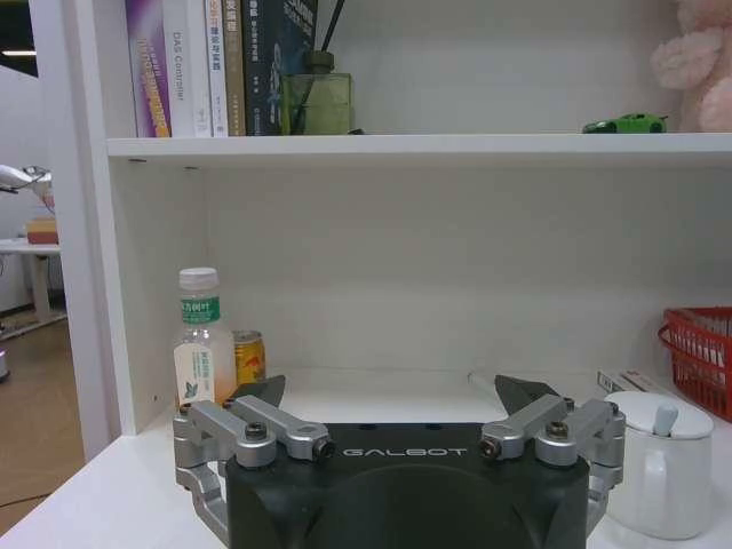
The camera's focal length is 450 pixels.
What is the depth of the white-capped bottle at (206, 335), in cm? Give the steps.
Actual size: about 5.8 cm
Edges: (176, 337), (231, 334)
Size in the image = sqrt((231 - 176)^2 + (337 - 334)^2) = 55 px
Distance = focal length * actual size / size in the image = 450 * 5.8 / 55 = 47.5 cm
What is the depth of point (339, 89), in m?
0.56
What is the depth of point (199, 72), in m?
0.51
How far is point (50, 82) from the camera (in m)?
0.71
